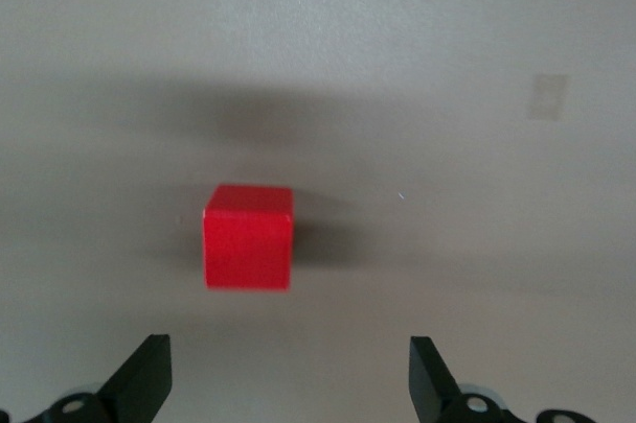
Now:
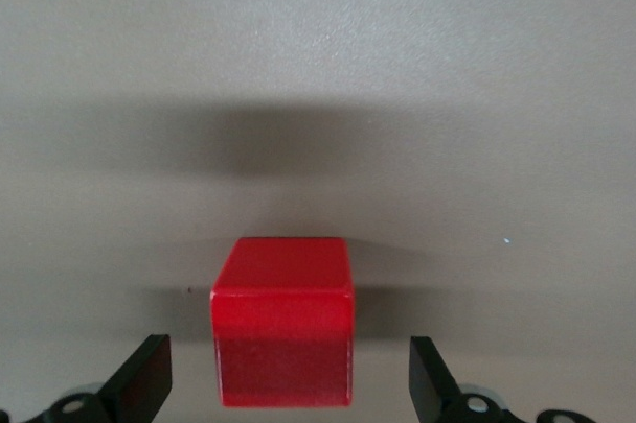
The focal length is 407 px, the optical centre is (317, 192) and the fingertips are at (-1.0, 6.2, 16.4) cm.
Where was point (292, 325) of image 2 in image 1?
[254, 237]
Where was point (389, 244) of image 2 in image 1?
[323, 193]
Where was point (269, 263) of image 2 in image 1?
[240, 199]
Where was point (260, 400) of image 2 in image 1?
[232, 284]
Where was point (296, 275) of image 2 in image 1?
[258, 206]
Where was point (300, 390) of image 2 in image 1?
[257, 278]
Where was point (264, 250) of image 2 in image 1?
[237, 191]
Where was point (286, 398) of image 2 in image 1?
[248, 284]
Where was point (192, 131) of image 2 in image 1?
[186, 101]
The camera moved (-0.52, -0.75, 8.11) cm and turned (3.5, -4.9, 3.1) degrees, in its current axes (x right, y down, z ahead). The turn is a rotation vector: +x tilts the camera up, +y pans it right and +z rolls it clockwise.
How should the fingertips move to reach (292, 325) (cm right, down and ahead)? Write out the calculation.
In image 1: (254, 237)
Lens distortion: small
Without the rotation = (254, 237) rotated by (-3.5, 4.9, -3.1) degrees = (292, 264)
Disparity in y = 264 - 325 = -61 px
Pixels from centre = 264 - 192 = 72 px
Depth = (focal length * move down - pixels from centre * move ahead) / disparity = (407 * (-0.75) - 72 * 8.11) / (-61) = (-305.25 - 583.92) / (-61) = -889.17 / (-61) = 14.6 cm
Right of the camera = (x - centre x) * depth / focal length = (292 - 317) * 14.6 / 407 = -0.9 cm
Down from the camera = (y - centre y) * depth / focal length = (325 - 192) * 14.6 / 407 = 4.8 cm
Offset = (right, down, depth) - fingertips = (-0.9, 4.8, 14.6) - (-1.0, 6.2, 16.4) = (0.1, -1.4, -1.8) cm
If I closed now, would that point be between the fingertips? maybe
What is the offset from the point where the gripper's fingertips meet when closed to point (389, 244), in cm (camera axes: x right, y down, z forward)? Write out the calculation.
In image 1: (323, 193)
Lens distortion: small
Without the rotation = (323, 193) rotated by (-3.5, 4.9, -3.1) degrees = (359, 217)
Disparity in x = 359 - 389 = -30 px
Pixels from centre = 359 - 317 = 42 px
Depth = (focal length * move right - pixels from centre * move ahead) / disparity = (407 * (-0.52) - 42 * 8.11) / (-30) = (-211.64 - 340.62) / (-30) = -552.26 / (-30) = 18.4 cm
Right of the camera = (x - centre x) * depth / focal length = (389 - 317) * 18.4 / 407 = 3.3 cm
Down from the camera = (y - centre y) * depth / focal length = (244 - 192) * 18.4 / 407 = 2.4 cm
Offset = (right, down, depth) - fingertips = (3.3, 2.4, 18.4) - (-1.0, 6.2, 16.4) = (4.3, -3.8, 2.0) cm
If I closed now, would that point be between the fingertips? no
